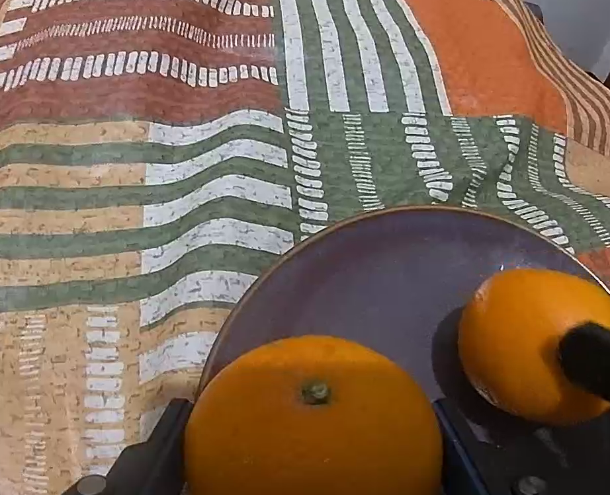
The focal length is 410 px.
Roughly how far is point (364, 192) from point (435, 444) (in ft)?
0.48

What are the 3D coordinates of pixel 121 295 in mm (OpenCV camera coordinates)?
(-77, 18, 158)

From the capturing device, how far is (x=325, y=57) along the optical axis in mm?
245

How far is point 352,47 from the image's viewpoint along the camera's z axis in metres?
0.25

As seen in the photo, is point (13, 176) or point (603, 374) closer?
point (603, 374)

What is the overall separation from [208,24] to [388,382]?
24.7 cm

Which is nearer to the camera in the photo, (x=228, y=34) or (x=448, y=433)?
(x=448, y=433)

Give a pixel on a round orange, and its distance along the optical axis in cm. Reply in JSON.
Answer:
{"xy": [306, 461], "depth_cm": 7.5}

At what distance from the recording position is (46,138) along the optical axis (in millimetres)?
174

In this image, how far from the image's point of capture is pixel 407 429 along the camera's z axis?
8.3 centimetres

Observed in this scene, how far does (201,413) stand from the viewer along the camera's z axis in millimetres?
90

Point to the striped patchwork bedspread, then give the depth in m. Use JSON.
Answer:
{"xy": [114, 171], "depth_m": 0.183}

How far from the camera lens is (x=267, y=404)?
0.09 m

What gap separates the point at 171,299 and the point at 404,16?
0.881ft

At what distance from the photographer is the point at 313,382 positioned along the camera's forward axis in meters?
0.09

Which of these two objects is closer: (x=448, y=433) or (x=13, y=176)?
(x=448, y=433)

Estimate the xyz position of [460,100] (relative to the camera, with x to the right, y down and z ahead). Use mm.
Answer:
(101, -100, 243)

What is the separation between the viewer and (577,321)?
9.6cm

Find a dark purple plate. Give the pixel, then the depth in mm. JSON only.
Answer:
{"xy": [367, 269], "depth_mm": 156}

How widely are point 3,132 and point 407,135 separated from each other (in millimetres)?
229
